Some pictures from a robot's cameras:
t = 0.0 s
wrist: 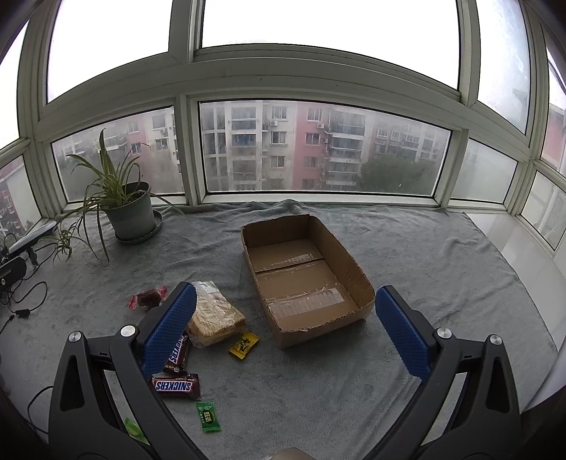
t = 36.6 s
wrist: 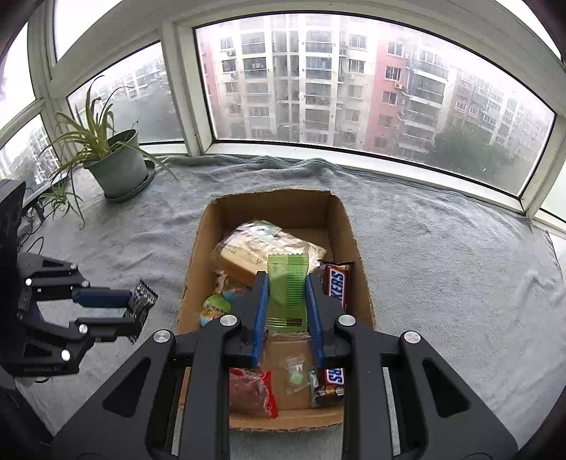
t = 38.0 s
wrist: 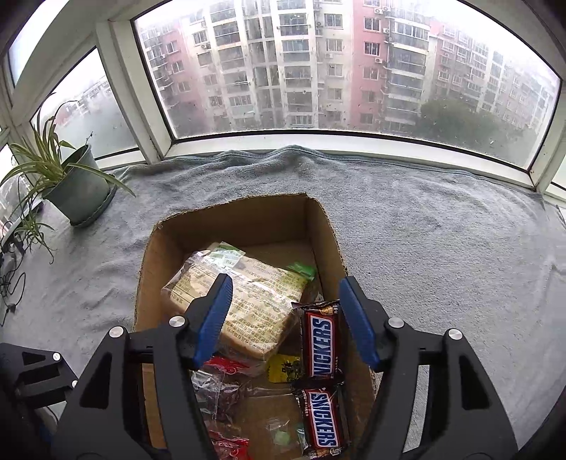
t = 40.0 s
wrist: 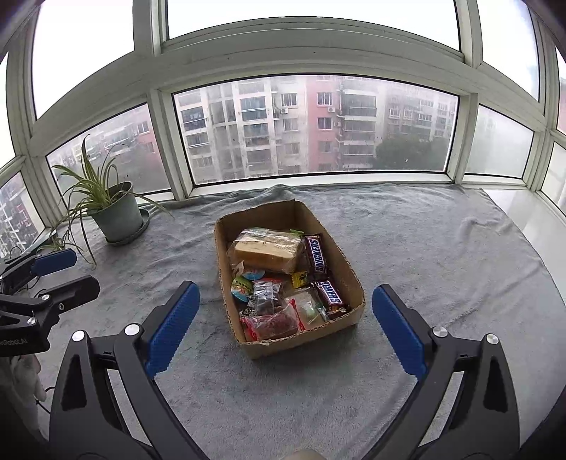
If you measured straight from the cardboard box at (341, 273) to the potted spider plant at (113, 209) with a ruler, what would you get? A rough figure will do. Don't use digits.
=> Fifty centimetres.
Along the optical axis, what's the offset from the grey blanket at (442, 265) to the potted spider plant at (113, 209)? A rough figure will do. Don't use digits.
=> Six centimetres.
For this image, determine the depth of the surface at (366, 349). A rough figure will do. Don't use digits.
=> Twenty-four centimetres.
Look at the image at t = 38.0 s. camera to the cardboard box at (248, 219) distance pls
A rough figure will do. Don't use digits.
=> Twenty-two centimetres.
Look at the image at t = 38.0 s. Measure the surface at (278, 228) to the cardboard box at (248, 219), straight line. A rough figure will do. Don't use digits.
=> Three centimetres.
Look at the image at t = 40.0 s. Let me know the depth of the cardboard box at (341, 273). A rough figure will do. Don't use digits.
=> Thirty-one centimetres.
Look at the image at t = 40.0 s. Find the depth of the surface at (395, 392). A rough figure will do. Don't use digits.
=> Eighteen centimetres.
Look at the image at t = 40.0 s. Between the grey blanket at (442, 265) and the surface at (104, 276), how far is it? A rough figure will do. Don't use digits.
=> Seventy-one centimetres.
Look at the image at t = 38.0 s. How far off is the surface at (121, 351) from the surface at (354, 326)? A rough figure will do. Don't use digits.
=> Nine centimetres.
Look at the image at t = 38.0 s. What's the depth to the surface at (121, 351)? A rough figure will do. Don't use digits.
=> Five centimetres.
